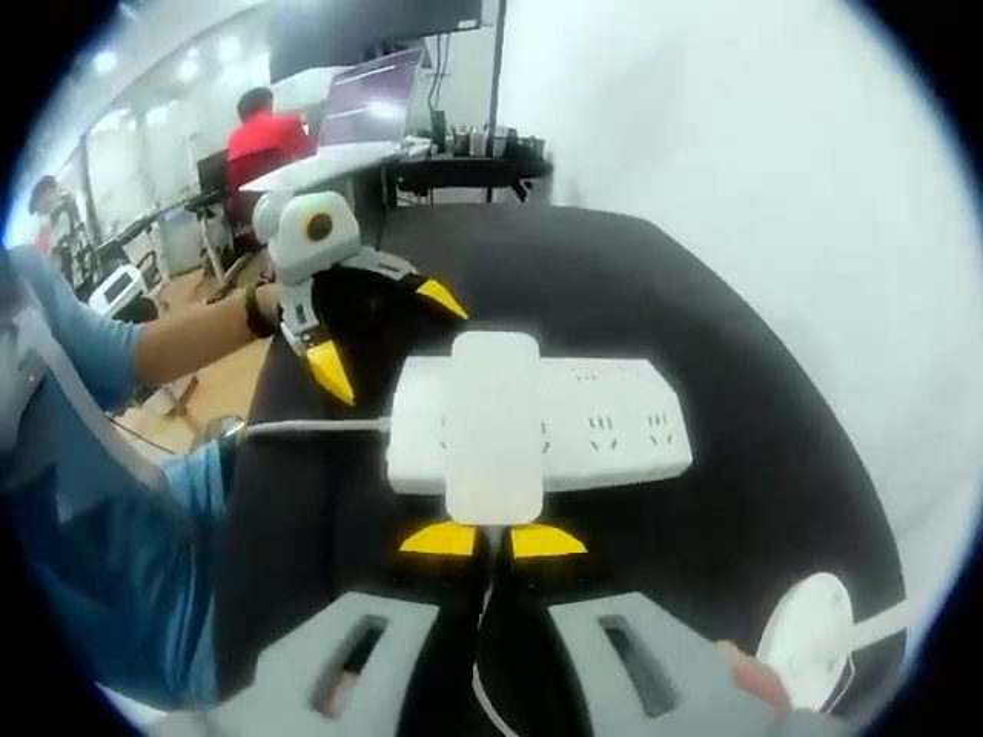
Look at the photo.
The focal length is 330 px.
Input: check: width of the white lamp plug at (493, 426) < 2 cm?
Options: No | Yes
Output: No
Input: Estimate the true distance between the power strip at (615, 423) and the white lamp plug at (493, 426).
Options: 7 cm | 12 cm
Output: 12 cm
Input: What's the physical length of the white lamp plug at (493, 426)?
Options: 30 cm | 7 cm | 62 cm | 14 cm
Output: 7 cm
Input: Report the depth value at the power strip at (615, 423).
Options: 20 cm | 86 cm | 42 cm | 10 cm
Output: 20 cm
